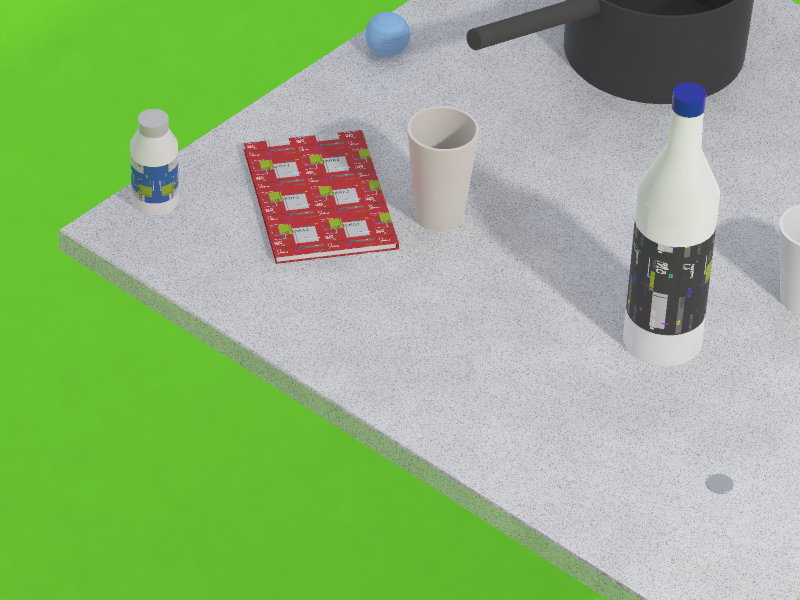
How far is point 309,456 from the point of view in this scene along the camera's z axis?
13.011 ft

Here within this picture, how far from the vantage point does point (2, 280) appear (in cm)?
419.0

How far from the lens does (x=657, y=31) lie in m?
3.37

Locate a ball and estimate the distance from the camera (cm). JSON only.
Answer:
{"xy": [387, 34], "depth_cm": 344.9}

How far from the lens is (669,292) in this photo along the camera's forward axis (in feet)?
10.07

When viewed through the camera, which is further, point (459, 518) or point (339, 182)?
point (459, 518)

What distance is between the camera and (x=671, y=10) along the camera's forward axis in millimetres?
3552

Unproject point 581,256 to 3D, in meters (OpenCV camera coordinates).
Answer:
(0.180, -0.043, 3.248)

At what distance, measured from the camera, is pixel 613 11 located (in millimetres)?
3373

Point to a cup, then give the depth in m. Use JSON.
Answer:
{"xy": [441, 165], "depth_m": 3.203}

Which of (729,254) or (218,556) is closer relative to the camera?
(729,254)

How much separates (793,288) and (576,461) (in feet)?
1.00

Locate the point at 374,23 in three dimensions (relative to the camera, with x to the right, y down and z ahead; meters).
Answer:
(-0.027, -0.291, 3.456)

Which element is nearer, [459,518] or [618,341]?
[618,341]

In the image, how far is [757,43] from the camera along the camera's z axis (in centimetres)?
351.9

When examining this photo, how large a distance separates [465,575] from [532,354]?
2.424 ft

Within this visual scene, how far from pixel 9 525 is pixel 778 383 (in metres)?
1.12

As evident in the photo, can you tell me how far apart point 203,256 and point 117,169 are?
1.15m

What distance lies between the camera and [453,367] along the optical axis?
10.242 feet
